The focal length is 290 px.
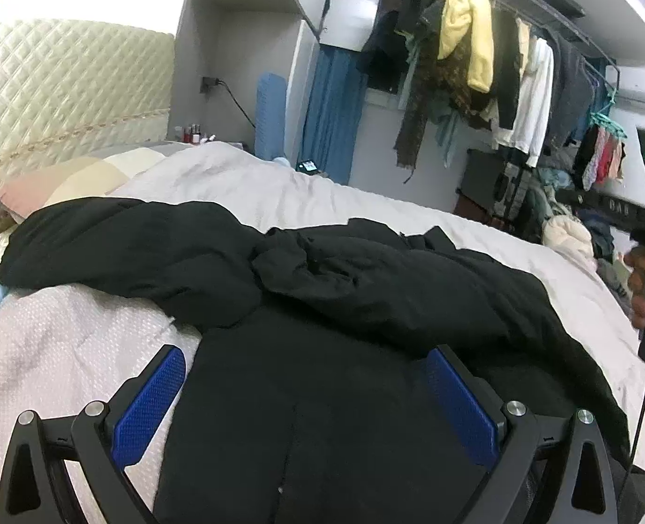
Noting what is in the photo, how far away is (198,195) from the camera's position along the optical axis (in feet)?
1.87

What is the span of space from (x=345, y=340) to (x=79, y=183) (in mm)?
560

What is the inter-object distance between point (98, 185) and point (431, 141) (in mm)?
2261

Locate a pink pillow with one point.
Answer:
(54, 182)

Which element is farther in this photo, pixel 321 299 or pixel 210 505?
pixel 321 299

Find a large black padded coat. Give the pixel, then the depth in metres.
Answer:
(321, 304), 0.301 metres

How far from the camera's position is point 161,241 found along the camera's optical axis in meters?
0.30

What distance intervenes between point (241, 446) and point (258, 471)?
0.02m

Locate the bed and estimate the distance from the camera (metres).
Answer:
[265, 187], 0.750 metres

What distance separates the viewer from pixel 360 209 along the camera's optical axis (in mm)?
770

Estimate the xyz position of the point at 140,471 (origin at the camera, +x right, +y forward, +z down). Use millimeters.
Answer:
(-137, 146, 163)

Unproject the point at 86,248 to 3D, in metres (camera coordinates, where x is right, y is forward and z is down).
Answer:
(-0.270, 0.253, -0.017)

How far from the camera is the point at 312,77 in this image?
5.537 ft

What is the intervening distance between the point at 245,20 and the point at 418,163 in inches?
66.25

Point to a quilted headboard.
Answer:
[30, 102]

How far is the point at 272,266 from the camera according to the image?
1.132 feet

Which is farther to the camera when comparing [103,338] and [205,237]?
[205,237]

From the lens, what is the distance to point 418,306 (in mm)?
280

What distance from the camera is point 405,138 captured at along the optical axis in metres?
1.39

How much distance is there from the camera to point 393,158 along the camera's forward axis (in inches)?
86.02

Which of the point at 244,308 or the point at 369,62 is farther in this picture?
the point at 369,62
